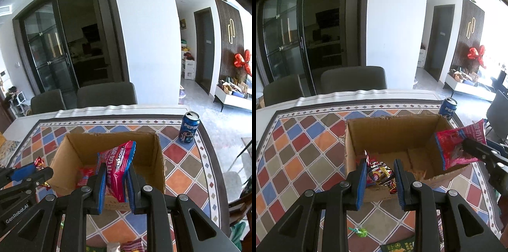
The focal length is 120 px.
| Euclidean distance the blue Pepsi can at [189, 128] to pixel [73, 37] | 380 cm |
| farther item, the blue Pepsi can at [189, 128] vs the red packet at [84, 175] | the blue Pepsi can |
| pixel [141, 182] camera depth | 9 cm |
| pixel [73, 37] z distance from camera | 252 cm |
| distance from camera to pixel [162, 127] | 49 cm |
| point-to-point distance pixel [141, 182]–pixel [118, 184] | 2 cm |
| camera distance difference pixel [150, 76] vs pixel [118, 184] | 115 cm |
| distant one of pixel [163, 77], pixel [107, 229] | pixel [163, 77] |
